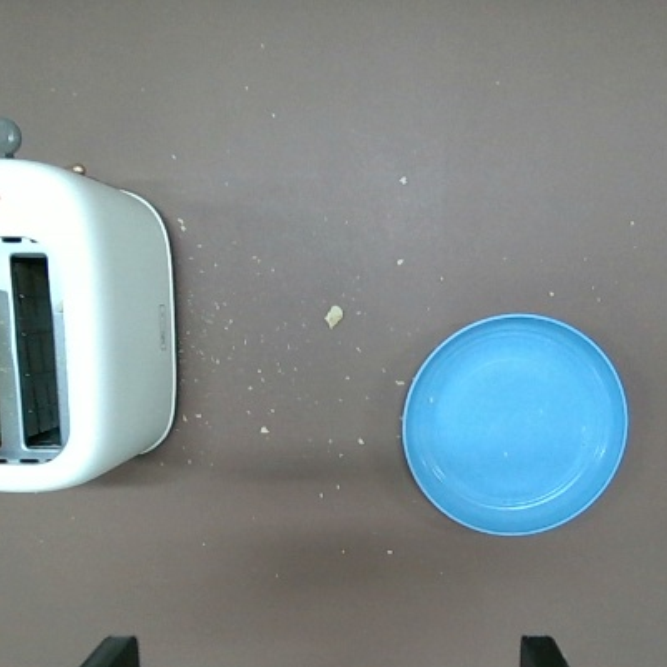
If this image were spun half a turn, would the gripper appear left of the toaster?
yes
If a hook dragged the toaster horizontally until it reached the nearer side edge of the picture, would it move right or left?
left
